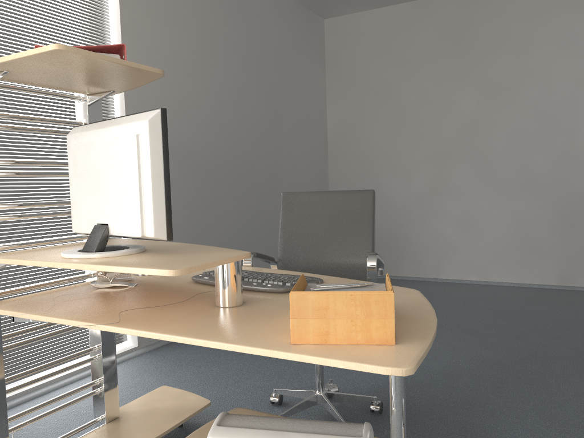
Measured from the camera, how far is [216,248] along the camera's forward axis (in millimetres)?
1582

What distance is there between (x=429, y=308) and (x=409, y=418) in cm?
115

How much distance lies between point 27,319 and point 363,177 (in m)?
4.61

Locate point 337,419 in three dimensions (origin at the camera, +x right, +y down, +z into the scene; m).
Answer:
(0.20, 0.86, 2.18)

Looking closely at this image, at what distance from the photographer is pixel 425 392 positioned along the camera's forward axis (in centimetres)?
259

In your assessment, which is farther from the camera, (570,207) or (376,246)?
(376,246)

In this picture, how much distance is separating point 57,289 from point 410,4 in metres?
4.84

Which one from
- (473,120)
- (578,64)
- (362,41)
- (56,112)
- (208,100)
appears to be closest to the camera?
(56,112)

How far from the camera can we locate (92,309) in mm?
1496

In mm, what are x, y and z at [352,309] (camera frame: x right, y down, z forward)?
(131, 196, 1088)

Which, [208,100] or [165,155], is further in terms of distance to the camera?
[208,100]

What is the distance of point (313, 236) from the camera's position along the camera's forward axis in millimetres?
2519

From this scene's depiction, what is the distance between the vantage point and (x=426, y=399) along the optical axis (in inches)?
98.6

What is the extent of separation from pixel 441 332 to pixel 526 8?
3.31 meters

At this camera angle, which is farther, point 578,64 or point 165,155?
point 578,64

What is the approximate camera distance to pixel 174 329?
1.25 metres

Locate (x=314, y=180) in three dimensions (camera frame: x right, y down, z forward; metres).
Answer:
(0.25, -0.43, 5.66)

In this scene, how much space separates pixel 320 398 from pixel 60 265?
140cm

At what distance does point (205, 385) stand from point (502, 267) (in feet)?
11.6

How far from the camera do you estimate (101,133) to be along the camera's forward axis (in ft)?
5.14

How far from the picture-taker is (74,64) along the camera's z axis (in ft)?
4.92

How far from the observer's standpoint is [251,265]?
7.25 ft

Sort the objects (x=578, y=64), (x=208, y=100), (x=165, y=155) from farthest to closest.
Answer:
(x=578, y=64) > (x=208, y=100) > (x=165, y=155)
